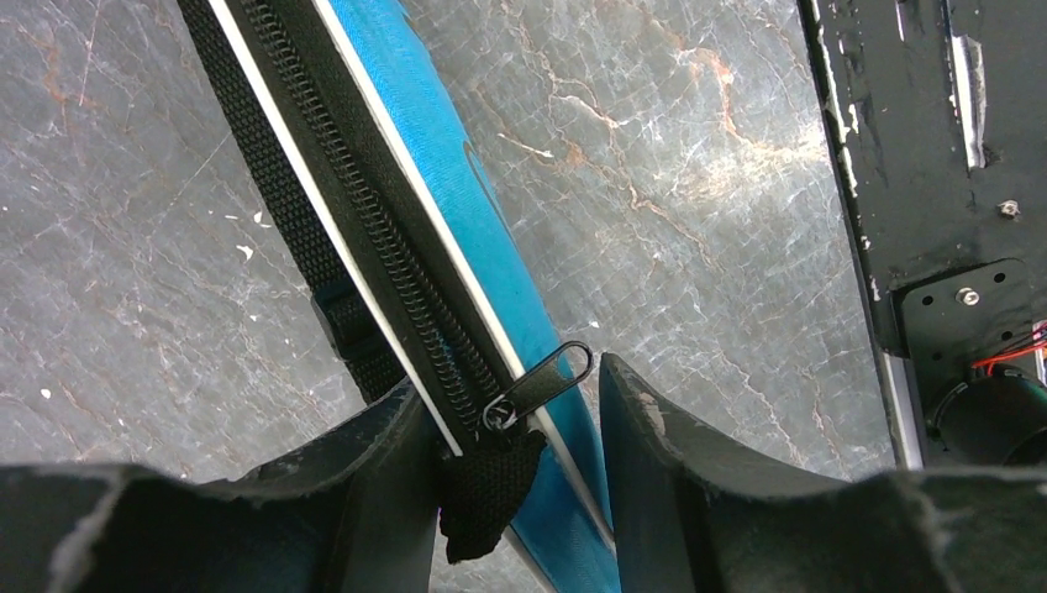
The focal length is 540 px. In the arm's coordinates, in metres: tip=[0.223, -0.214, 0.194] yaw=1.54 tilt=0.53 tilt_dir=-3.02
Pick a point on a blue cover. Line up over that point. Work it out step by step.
Blue cover: pixel (554, 525)
Where the gripper would land: (524, 364)
Offset right in the picture ≈ 0.010 m
Offset up in the picture ≈ -0.025 m
Picture right, in the arm's axes = (cos(yaw), sin(yaw)) = (cos(1.54), sin(1.54)) = (0.031, 1.000)
Picture up, in the arm's axes = (-sin(yaw), cos(yaw)) = (-1.000, 0.031)
Move = offset right × picture right + offset up × picture up = 0.010 × (0.031, 1.000) + (-0.025) × (-1.000, 0.031) = (0.025, 0.009) m
Goal = tip + move = (0.223, -0.214) + (0.025, 0.009) = (0.248, -0.205) m
Distance to move = √(0.025² + 0.009²) = 0.027 m
Lined up already (within 0.02 m)? 0.027 ≥ 0.02, so no
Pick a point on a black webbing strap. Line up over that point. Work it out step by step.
Black webbing strap: pixel (329, 268)
Where the gripper would land: (524, 364)
Offset right in the picture ≈ -0.048 m
Offset up in the picture ≈ 0.031 m
Picture right, in the arm's axes = (cos(yaw), sin(yaw)) = (cos(1.54), sin(1.54)) = (0.031, 1.000)
Picture up, in the arm's axes = (-sin(yaw), cos(yaw)) = (-1.000, 0.031)
Move = offset right × picture right + offset up × picture up = -0.048 × (0.031, 1.000) + 0.031 × (-1.000, 0.031) = (-0.032, -0.047) m
Goal = tip + move = (0.223, -0.214) + (-0.032, -0.047) = (0.191, -0.261) m
Distance to move = √((-0.032)² + (-0.047)²) = 0.057 m
Lined up already (within 0.02 m)? 0.057 ≥ 0.02, so no
